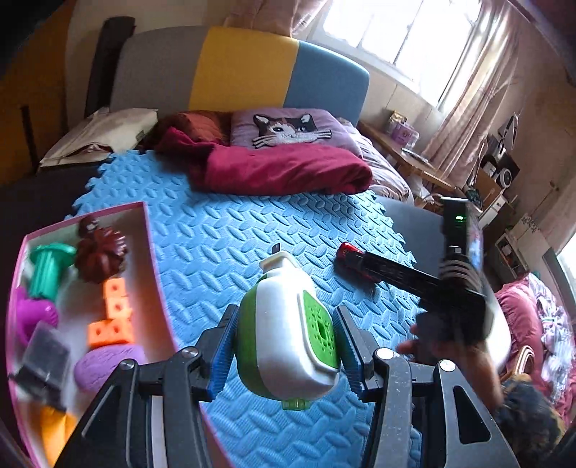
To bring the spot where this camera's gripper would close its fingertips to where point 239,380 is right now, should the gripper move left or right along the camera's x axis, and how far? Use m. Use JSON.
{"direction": "left", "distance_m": 0.039}

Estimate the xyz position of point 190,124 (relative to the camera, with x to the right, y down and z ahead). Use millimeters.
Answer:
(-234, -312, 442)

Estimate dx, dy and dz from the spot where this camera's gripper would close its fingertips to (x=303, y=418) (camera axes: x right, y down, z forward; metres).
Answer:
(0.016, 0.111, 0.022)

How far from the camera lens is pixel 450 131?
110.5 cm

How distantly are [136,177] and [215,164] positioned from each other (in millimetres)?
140

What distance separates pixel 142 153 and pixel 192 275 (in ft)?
0.97

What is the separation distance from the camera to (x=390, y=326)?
0.25 meters

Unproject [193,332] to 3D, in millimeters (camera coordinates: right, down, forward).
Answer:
(-82, 72, 176)

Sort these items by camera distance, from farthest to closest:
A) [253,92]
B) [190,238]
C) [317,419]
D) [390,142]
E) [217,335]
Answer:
1. [390,142]
2. [253,92]
3. [190,238]
4. [317,419]
5. [217,335]

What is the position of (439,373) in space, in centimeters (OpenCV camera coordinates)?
(5.7, 4.5, 5.8)

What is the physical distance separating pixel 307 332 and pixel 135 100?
1015 mm

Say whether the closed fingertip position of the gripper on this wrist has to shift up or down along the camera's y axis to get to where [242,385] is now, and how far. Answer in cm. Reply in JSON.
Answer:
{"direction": "down", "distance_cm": 7.8}

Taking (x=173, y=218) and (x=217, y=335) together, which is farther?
(x=173, y=218)

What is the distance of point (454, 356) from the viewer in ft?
0.43

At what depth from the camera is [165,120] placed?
535 millimetres

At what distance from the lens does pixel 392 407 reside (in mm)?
47

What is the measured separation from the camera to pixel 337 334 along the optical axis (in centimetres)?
10.1

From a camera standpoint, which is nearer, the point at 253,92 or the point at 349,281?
the point at 349,281

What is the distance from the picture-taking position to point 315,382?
0.245ft

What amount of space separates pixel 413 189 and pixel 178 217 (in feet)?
3.80

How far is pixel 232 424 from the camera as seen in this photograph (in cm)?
13.4

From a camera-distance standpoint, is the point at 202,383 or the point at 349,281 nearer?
the point at 202,383

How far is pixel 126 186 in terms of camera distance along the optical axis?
262 mm

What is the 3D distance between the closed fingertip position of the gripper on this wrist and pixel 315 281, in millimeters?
131

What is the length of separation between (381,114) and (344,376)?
58.93 inches

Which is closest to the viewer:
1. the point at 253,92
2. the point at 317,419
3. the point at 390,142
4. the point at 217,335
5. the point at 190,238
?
the point at 217,335

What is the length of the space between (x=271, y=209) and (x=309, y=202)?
0.08 meters
